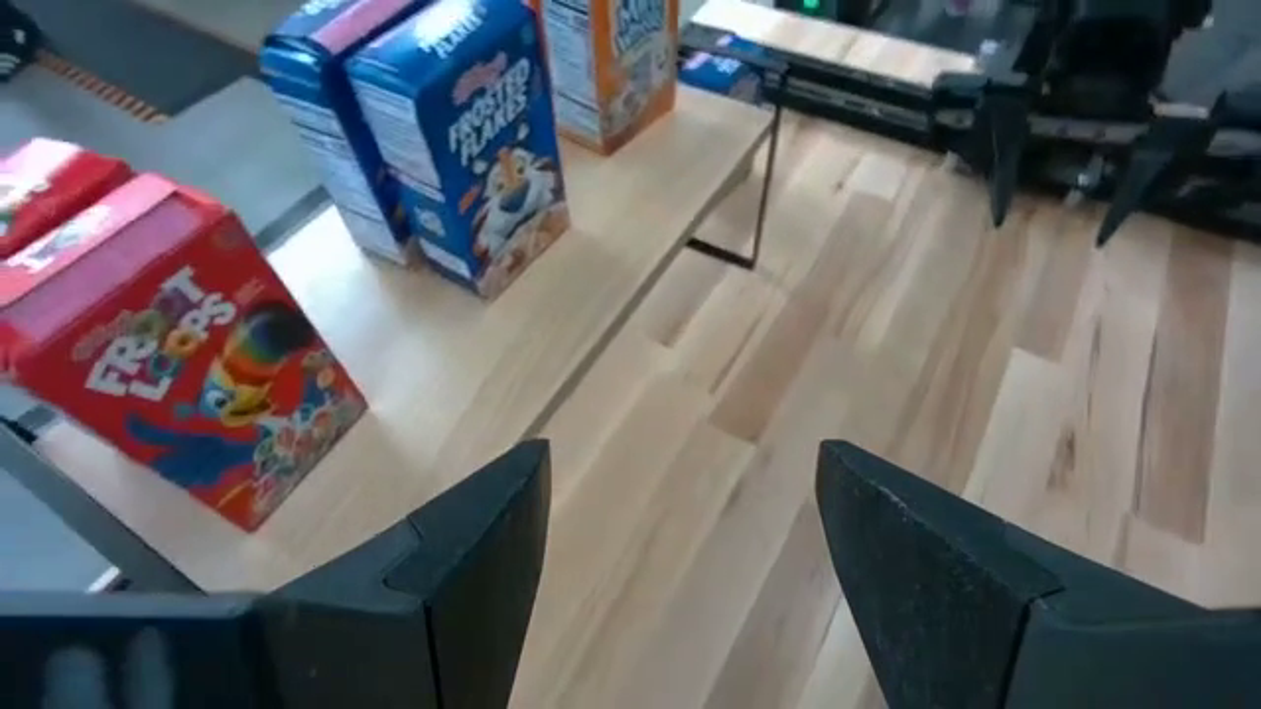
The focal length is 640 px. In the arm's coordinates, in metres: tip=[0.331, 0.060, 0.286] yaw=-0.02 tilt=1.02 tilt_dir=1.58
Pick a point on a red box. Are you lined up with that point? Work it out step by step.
Red box: at (160, 337)
Where the gripper would land if lowered vertically: below the picture
Error right in the picture: about -0.161 m
Error up in the picture: about 0.075 m
Picture right, in the arm's axes = (cos(yaw), sin(yaw)) = (cos(-0.02), sin(-0.02)) = (1.000, -0.020)
Picture up, in the arm's axes = (-sin(yaw), cos(yaw)) = (0.020, 1.000)
Move = error right * picture right + error up * picture up = -0.161 * (1.000, -0.020) + 0.075 * (0.020, 1.000) = (-0.160, 0.078) m
New position = tip + move = (0.331, 0.060) + (-0.160, 0.078) = (0.171, 0.138) m
Length of the move = sqrt((-0.160)^2 + 0.078^2) = 0.178 m
Lined up (within 0.02 m)? 0.178 >= 0.02, so no
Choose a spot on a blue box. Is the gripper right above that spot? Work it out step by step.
Blue box: at (448, 77)
Where the gripper would land if lowered vertically: below the picture
Error right in the picture: about -0.084 m
Error up in the picture: about 0.185 m
Picture right, in the arm's axes = (cos(yaw), sin(yaw)) = (cos(-0.02), sin(-0.02)) = (1.000, -0.020)
Picture up, in the arm's axes = (-sin(yaw), cos(yaw)) = (0.020, 1.000)
Move = error right * picture right + error up * picture up = -0.084 * (1.000, -0.020) + 0.185 * (0.020, 1.000) = (-0.080, 0.187) m
New position = tip + move = (0.331, 0.060) + (-0.080, 0.187) = (0.251, 0.247) m
Length of the move = sqrt((-0.080)^2 + 0.187^2) = 0.203 m
Lined up (within 0.02 m)? 0.203 >= 0.02, so no
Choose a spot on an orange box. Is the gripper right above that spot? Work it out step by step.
Orange box: at (611, 36)
Where the gripper would land if lowered vertically: below the picture
Error right in the picture: about -0.026 m
Error up in the picture: about 0.295 m
Picture right, in the arm's axes = (cos(yaw), sin(yaw)) = (cos(-0.02), sin(-0.02)) = (1.000, -0.020)
Picture up, in the arm's axes = (-sin(yaw), cos(yaw)) = (0.020, 1.000)
Move = error right * picture right + error up * picture up = -0.026 * (1.000, -0.020) + 0.295 * (0.020, 1.000) = (-0.020, 0.296) m
New position = tip + move = (0.331, 0.060) + (-0.020, 0.296) = (0.311, 0.356) m
Length of the move = sqrt((-0.020)^2 + 0.296^2) = 0.297 m
Lined up (within 0.02 m)? 0.297 >= 0.02, so no
